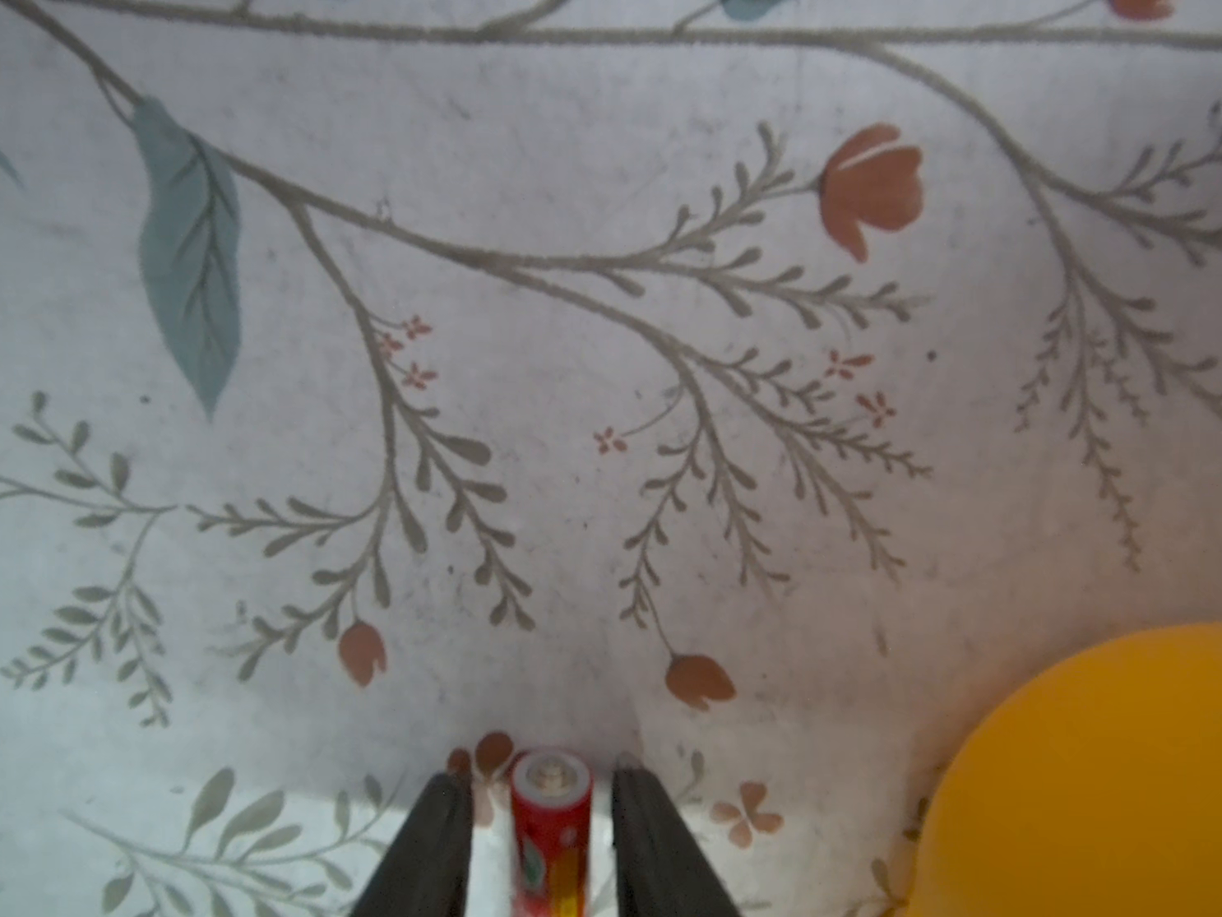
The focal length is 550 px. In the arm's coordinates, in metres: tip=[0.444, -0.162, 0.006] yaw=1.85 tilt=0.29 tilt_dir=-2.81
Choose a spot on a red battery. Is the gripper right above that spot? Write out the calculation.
Red battery: pixel (553, 783)
Where the gripper would land: (558, 800)
Gap right in the image ~ -0.001 m
Gap up in the image ~ 0.005 m
Image right, in the arm's axes = (cos(yaw), sin(yaw)) = (cos(1.85), sin(1.85)) = (-0.276, 0.961)
Image up, in the arm's axes = (-sin(yaw), cos(yaw)) = (-0.961, -0.276)
Move = gap right * image right + gap up * image up = -0.001 * (-0.276, 0.961) + 0.005 * (-0.961, -0.276) = (-0.005, -0.002) m
Target = tip + move = (0.444, -0.162) + (-0.005, -0.002) = (0.439, -0.164) m
Distance to move = sqrt((-0.005)**2 + (-0.002)**2) = 0.005 m
Lined up (within 0.02 m)? 0.005 < 0.02, so yes
